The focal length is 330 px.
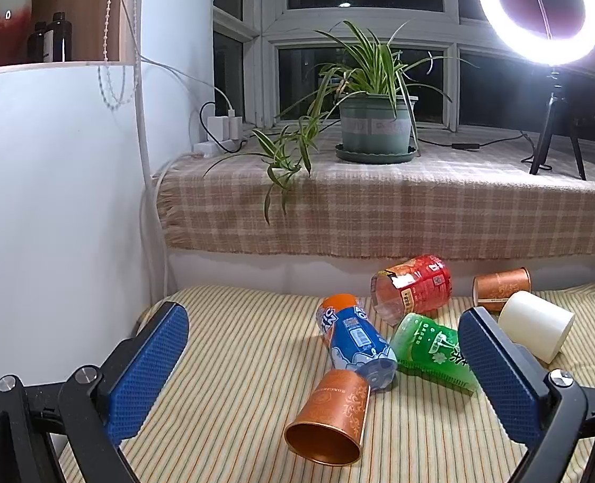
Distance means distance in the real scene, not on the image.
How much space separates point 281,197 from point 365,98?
212mm

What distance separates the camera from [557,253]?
17.00 inches

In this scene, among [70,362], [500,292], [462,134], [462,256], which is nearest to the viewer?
[70,362]

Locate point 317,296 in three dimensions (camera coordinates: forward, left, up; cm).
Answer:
(54.6, -3.2, -9.3)

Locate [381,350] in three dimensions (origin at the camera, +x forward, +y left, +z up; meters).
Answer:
(0.319, -0.085, -0.115)

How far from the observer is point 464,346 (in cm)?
9.7

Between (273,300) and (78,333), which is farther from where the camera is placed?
(273,300)

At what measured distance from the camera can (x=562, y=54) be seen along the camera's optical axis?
1.179 feet

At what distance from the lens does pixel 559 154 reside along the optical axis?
0.62m

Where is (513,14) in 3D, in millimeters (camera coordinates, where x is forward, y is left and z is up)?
(377, -380, 398)

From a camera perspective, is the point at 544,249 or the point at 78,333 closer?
the point at 78,333

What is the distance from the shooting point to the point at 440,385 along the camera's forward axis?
327 mm

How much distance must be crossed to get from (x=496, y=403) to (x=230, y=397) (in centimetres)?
32.3

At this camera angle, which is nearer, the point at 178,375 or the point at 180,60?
the point at 178,375

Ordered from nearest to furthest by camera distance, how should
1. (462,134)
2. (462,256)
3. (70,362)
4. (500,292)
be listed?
(70,362)
(500,292)
(462,256)
(462,134)

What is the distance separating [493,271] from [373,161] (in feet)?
0.90

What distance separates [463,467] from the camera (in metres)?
0.23

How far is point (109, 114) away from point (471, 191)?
1.794 feet

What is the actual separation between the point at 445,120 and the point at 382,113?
73.6cm

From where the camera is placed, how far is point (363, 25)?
0.94 meters

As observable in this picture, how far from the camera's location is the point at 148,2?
15.82 inches

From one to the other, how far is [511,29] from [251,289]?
0.66 meters

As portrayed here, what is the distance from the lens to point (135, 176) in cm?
48.4
